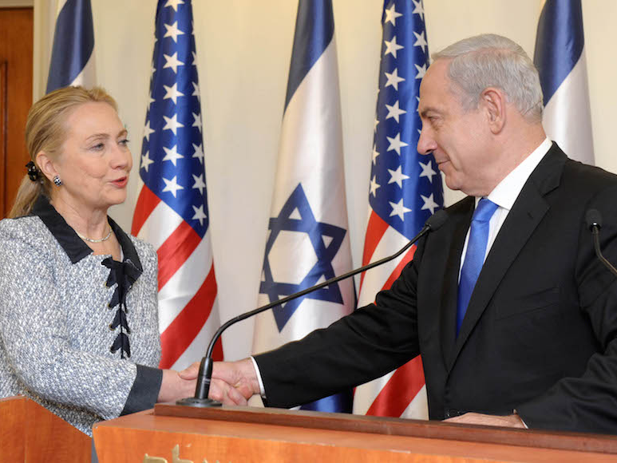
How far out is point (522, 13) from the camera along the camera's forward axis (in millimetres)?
3590

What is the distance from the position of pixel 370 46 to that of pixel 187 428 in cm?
273

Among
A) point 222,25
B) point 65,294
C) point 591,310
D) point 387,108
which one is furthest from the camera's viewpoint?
point 222,25

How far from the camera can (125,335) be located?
2.33 m

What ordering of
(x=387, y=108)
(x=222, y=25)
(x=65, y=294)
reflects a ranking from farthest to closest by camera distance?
(x=222, y=25), (x=387, y=108), (x=65, y=294)

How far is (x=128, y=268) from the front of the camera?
7.89 ft

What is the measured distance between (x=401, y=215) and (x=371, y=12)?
1075 millimetres

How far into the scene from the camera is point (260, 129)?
394 cm

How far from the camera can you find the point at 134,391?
2078 millimetres

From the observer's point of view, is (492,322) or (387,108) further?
(387,108)

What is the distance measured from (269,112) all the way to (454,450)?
114 inches

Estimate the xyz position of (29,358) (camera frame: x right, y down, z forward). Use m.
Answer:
(-0.69, 0.32, 2.05)

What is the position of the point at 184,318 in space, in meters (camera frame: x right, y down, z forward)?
(-0.53, 0.37, 3.49)

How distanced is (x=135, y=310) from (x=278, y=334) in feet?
3.35

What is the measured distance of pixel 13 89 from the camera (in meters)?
4.50

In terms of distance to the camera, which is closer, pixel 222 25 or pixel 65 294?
pixel 65 294

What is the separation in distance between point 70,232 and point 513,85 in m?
1.29

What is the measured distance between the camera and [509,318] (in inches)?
76.9

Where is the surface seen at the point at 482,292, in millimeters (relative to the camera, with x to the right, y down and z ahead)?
(425, 149, 1990)

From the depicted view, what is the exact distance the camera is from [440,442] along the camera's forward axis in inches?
50.3

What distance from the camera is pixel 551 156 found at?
2.14m

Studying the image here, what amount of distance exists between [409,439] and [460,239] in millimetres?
1025

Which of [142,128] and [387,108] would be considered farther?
[142,128]
